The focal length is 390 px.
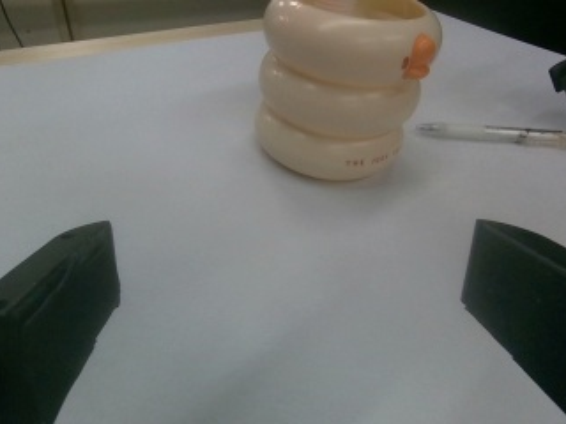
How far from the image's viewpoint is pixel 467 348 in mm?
180

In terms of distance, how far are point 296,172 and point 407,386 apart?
0.476ft

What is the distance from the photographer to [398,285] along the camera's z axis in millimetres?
201

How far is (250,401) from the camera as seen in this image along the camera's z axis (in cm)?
14.8

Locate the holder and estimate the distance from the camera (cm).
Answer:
(336, 87), 21.3 cm

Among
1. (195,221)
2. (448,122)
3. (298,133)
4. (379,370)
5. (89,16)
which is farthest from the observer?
(89,16)

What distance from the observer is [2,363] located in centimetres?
5.2

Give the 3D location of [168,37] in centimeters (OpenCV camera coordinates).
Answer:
(-14.4, -21.9, 47.1)

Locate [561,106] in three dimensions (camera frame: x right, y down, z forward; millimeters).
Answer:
(273, -104, 398)

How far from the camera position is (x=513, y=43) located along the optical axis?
1.748 feet

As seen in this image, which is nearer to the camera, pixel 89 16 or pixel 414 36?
pixel 414 36

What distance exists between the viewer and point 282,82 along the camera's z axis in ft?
0.737

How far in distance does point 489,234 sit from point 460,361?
0.347 ft

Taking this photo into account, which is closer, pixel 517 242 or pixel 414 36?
pixel 517 242

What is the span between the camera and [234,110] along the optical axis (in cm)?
31.0

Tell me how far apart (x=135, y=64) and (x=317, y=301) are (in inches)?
11.42

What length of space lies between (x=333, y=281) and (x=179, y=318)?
3.06 inches

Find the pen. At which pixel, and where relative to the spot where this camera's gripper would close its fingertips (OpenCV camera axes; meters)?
(506,135), offset (0.182, -0.071, 0.215)

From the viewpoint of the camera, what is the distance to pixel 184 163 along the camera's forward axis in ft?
0.825
